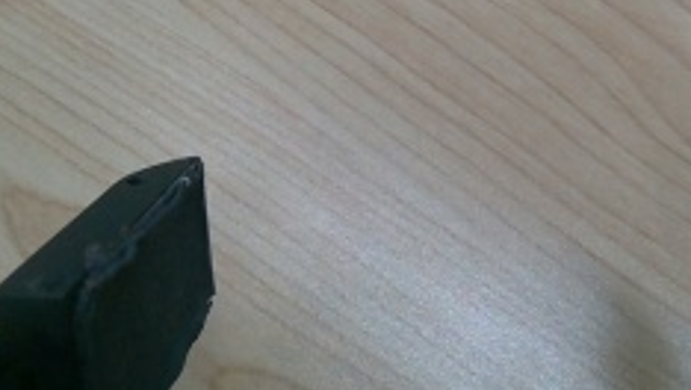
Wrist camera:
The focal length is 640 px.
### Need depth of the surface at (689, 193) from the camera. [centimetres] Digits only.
12.5

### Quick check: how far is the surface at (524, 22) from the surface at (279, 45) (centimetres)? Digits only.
5.8

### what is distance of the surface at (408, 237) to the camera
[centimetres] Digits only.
12.4

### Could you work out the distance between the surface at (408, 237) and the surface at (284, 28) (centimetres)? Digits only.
5.9

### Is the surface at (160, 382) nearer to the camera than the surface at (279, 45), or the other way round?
surface at (160, 382)

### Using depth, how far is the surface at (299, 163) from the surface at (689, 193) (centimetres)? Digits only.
8.0

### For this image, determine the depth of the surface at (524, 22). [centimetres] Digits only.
14.7

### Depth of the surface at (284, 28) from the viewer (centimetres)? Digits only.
14.9

